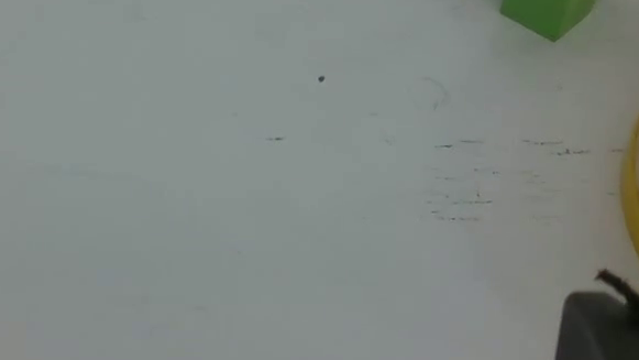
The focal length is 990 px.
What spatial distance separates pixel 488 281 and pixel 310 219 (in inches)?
3.05

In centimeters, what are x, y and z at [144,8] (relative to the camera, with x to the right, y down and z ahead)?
(-9.2, -9.0, 51.3)

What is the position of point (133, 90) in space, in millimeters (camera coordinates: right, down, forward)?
(-90, -43, 473)

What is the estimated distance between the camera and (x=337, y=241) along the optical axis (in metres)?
0.424

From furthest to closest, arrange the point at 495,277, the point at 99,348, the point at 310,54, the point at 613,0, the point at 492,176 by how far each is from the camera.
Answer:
1. the point at 613,0
2. the point at 310,54
3. the point at 492,176
4. the point at 495,277
5. the point at 99,348

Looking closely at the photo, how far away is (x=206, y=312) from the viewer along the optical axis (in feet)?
1.294

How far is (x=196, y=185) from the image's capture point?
437 millimetres

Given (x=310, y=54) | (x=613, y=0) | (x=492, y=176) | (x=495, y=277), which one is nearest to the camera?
(x=495, y=277)

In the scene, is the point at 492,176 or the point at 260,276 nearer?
the point at 260,276

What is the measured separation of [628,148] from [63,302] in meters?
0.260

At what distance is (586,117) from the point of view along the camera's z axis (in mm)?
486

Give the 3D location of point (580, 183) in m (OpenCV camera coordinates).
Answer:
(0.116, 0.001, 0.458)

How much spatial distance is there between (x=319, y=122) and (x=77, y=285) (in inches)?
5.50

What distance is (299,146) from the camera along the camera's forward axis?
0.457m

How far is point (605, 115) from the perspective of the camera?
1.603ft

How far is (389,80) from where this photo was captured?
491 millimetres

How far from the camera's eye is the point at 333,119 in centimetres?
47.1

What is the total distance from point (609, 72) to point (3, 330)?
12.49 inches

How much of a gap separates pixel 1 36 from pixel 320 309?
22.2cm

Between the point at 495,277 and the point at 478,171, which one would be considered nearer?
the point at 495,277

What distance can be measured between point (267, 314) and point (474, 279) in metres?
0.087

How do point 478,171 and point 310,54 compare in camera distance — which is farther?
point 310,54

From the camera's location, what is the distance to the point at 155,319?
390mm
